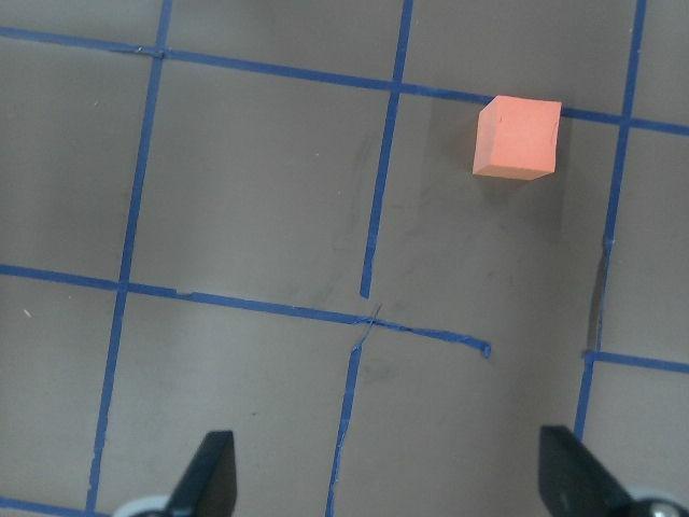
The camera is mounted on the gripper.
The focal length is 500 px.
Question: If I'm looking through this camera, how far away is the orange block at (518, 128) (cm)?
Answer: The camera is 44.4 centimeters from the orange block at (518, 128).

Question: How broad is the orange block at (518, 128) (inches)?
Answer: Close to 2.9 inches.

